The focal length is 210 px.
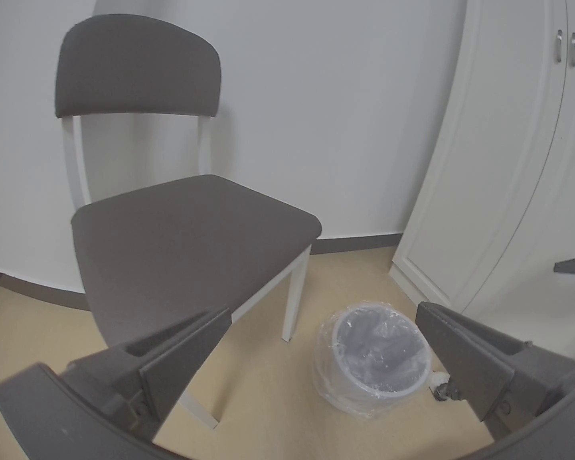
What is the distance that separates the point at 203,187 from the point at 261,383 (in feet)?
1.734

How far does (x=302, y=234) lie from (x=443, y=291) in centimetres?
64.4

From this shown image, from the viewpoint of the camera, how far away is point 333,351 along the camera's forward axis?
0.374 meters

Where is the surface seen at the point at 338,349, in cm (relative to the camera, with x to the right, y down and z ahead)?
(9.3, 24.1, 37.6)

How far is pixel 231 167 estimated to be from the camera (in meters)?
0.713

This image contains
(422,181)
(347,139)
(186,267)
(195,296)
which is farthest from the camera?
(422,181)

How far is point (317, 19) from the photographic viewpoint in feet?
1.567

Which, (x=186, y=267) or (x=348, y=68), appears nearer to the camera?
(x=186, y=267)

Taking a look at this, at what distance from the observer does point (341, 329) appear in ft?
1.380

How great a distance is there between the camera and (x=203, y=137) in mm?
521

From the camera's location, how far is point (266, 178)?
767mm

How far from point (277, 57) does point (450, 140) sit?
2.207ft

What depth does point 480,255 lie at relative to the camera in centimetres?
47.9

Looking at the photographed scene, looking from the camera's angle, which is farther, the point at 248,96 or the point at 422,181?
the point at 422,181

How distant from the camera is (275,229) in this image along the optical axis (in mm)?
362

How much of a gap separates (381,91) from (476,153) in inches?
17.56

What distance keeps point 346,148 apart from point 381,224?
1.612 ft

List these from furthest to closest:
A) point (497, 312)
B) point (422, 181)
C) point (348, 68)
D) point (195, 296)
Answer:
point (422, 181) → point (348, 68) → point (497, 312) → point (195, 296)

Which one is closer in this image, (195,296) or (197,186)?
(195,296)

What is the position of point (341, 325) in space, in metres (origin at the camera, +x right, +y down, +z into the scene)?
(0.112, 0.212, 0.426)

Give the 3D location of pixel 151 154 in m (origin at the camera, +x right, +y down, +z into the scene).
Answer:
(-0.470, -0.239, 0.620)

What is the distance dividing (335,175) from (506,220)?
2.110ft

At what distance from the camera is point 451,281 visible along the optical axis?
1.942 feet
